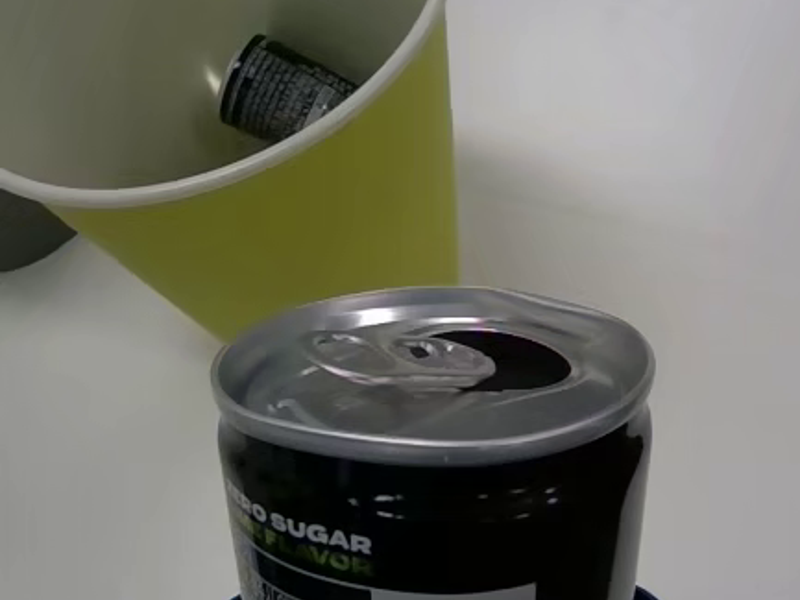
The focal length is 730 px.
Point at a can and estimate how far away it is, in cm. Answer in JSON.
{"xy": [266, 89], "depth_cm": 37.9}
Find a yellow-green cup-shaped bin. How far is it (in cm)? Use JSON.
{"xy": [119, 26], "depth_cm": 36.2}
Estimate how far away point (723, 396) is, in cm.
40.3
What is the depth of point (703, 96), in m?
0.492
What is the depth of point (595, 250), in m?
0.454
